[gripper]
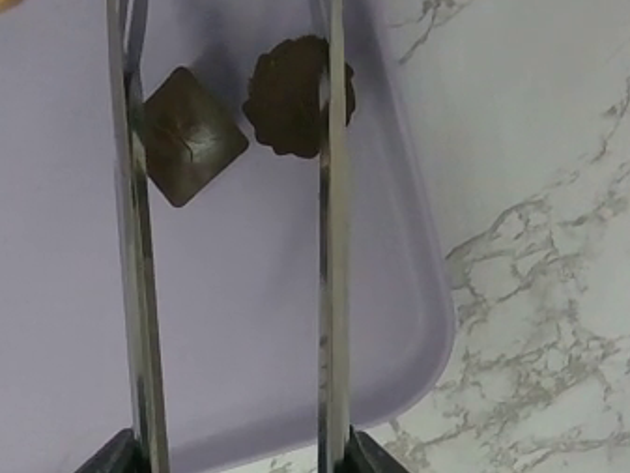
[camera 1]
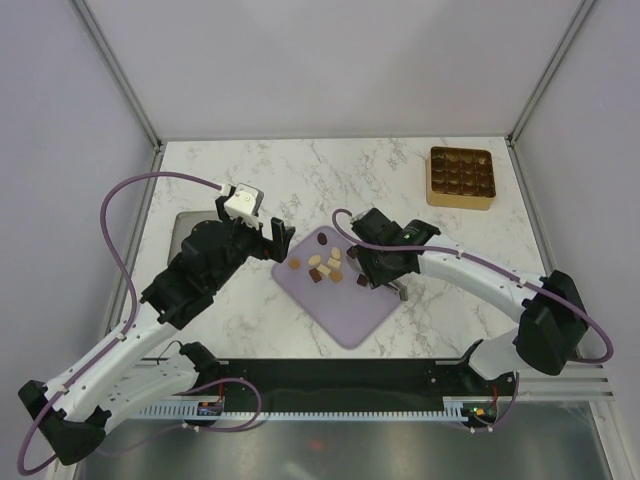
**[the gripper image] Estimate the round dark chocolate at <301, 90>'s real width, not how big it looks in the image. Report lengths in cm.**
That'd be about 1.8 centimetres.

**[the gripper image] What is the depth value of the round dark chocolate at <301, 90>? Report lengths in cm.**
I'd say 18.4 centimetres.

